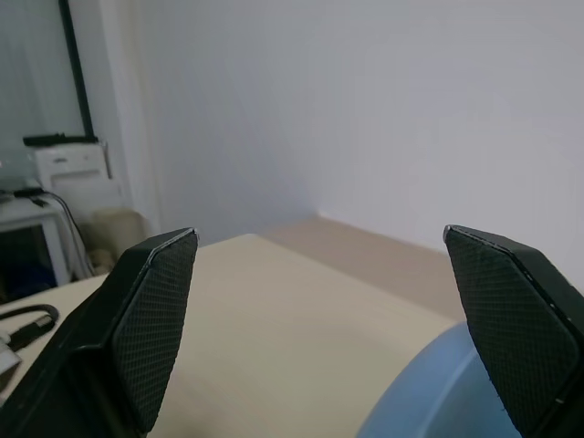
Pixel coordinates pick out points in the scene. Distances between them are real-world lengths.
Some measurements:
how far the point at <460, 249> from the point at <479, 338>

23 millimetres

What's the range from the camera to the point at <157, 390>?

72 millimetres

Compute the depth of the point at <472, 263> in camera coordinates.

88 millimetres

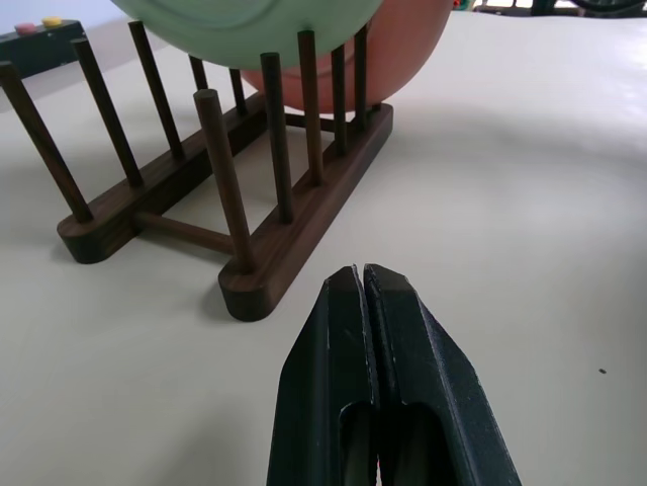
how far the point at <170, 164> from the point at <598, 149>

285 millimetres

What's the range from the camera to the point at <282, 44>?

203 millimetres

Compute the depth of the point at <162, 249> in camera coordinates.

213 millimetres

